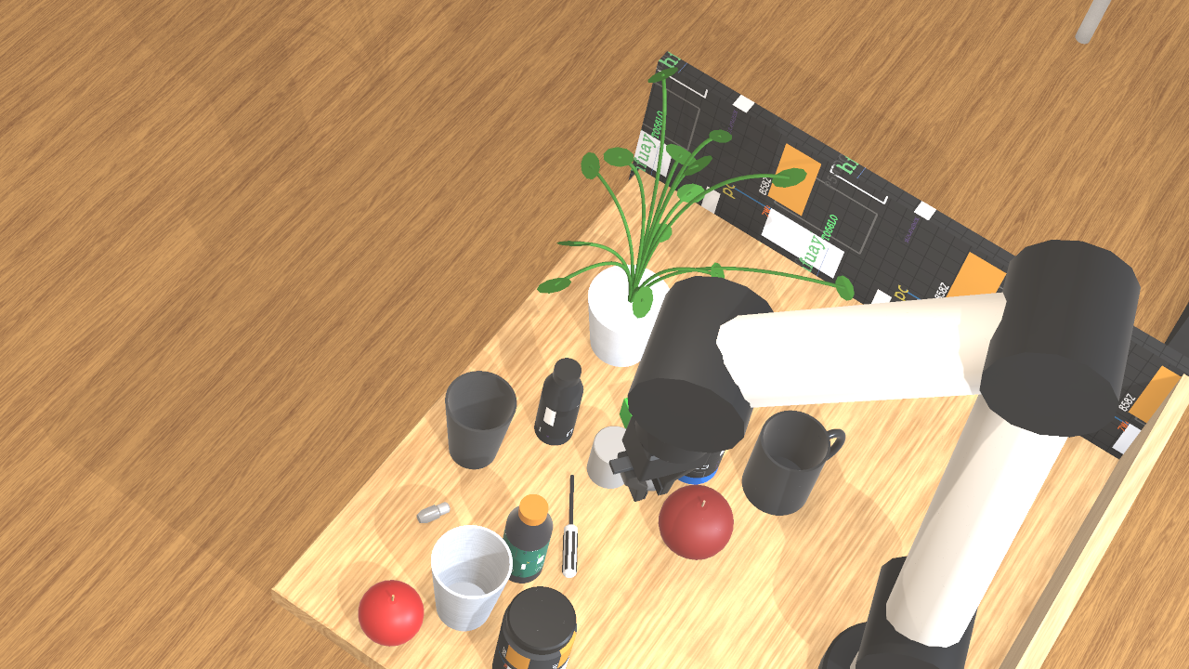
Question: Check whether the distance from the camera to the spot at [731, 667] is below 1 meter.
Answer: no

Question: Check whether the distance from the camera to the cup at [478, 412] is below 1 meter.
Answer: no

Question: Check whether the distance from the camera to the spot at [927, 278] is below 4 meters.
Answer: yes

